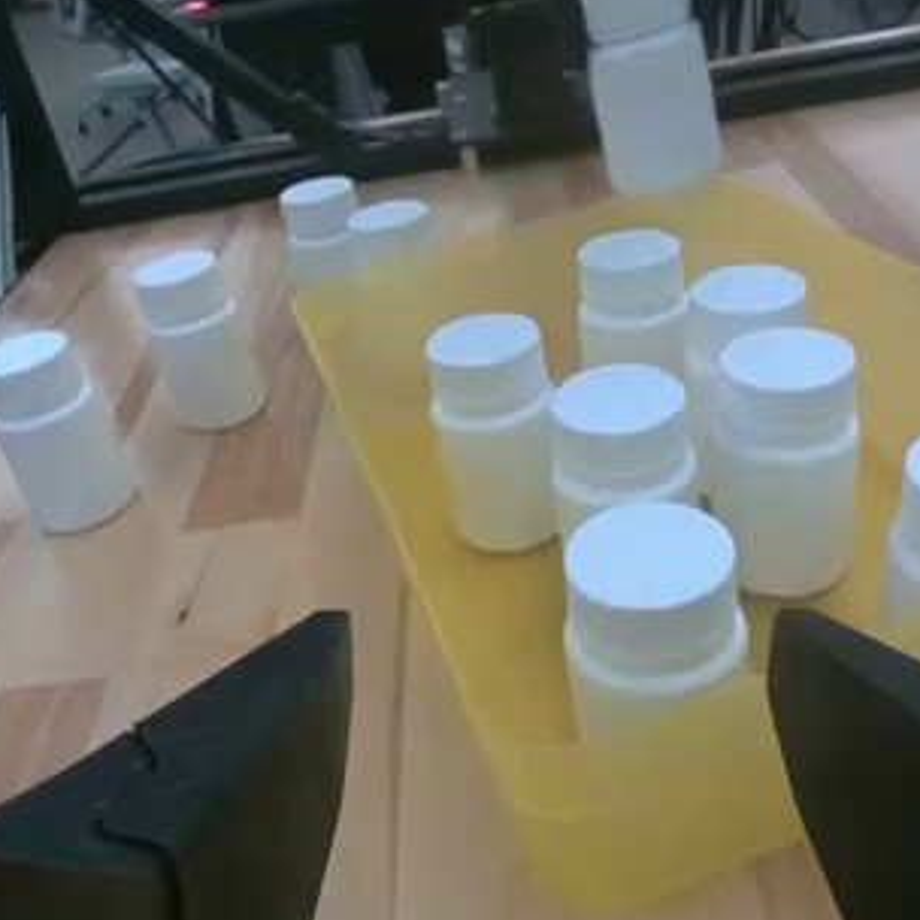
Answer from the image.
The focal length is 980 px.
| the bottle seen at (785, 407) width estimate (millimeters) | 38 |
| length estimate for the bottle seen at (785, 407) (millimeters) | 76 |
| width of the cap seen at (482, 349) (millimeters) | 35 |
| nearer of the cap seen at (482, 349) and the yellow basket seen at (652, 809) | yellow basket |
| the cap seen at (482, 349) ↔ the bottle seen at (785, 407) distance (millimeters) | 92 |
